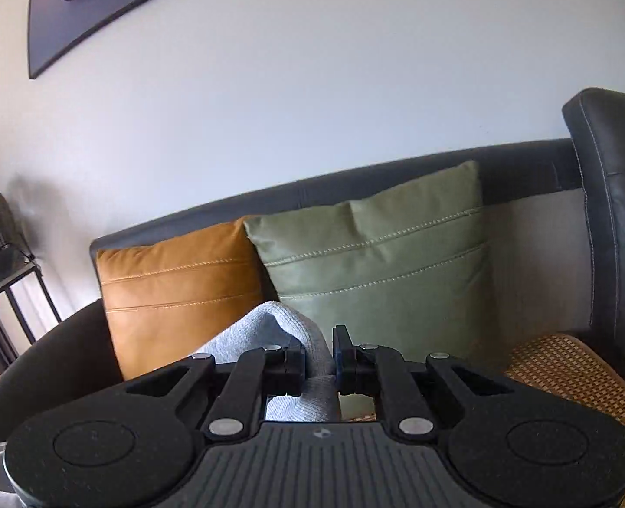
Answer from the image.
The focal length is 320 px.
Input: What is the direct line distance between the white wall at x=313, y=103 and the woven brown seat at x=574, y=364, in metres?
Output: about 0.764 m
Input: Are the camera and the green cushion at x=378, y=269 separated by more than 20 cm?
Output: yes
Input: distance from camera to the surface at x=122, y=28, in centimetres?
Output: about 58.2 cm
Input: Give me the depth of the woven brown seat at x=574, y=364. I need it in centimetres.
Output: about 46.8 cm
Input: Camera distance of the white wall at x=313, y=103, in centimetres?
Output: about 62.4 cm
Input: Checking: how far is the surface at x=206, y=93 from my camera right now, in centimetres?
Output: about 63.8 cm
